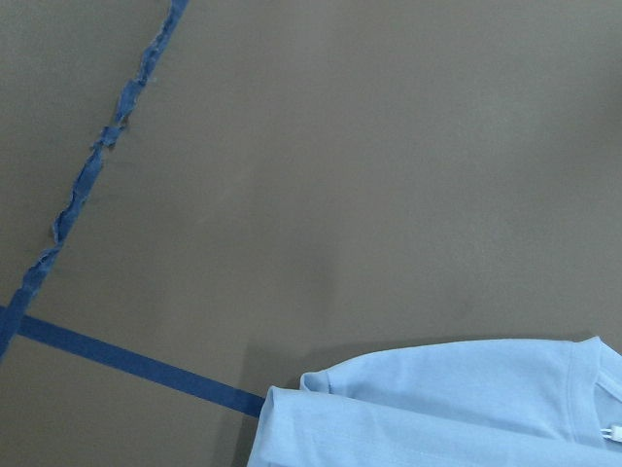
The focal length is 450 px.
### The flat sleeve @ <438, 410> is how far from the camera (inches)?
9.6 inches

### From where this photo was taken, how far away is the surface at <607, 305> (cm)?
27.4 centimeters

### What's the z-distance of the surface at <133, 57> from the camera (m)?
0.267 meters

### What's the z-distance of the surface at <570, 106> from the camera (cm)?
30.6 centimeters

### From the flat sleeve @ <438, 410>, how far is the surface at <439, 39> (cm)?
23.4 centimeters

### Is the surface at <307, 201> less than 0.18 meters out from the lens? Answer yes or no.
No

